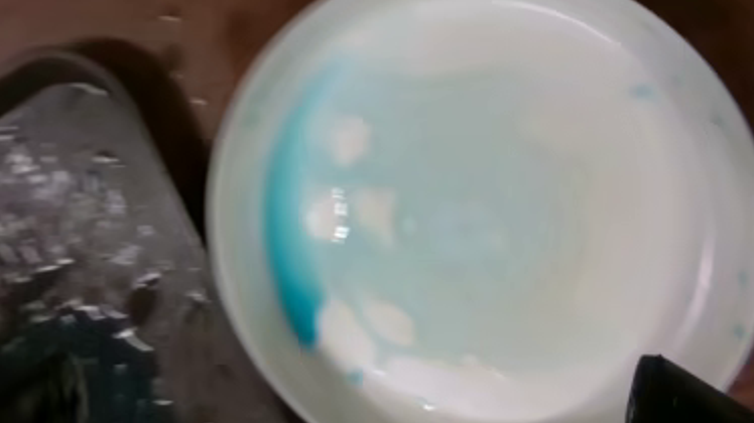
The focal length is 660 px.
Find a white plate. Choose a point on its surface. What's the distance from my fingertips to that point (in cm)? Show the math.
Where the fingertips would meet: at (355, 384), depth ≈ 9.5 cm
White plate: at (494, 220), depth ≈ 24.1 cm
Forward = object depth − fingertip depth = 24.1 − 9.5 = 14.6 cm
Right of the fingertips ≈ 5.1 cm
Down from the fingertips ≈ -0.7 cm
Total distance = √(forward² + right² + down²) = √(14.6² + 5.1² + (-0.7)²) = 15.5 cm
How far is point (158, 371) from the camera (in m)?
0.288
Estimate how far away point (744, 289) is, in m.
0.212
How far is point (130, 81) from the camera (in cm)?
28.1
